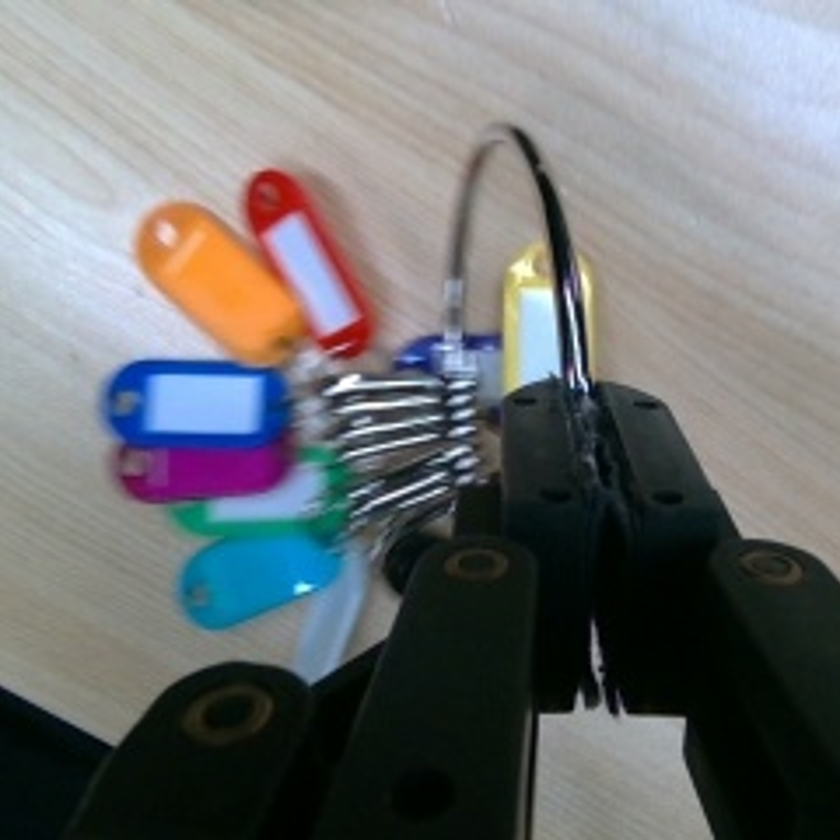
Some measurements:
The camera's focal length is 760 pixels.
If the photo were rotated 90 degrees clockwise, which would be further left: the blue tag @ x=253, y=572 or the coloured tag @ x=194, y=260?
The blue tag

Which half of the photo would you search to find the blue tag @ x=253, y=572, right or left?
Left

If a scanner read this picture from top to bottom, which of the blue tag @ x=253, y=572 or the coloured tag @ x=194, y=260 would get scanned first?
The coloured tag

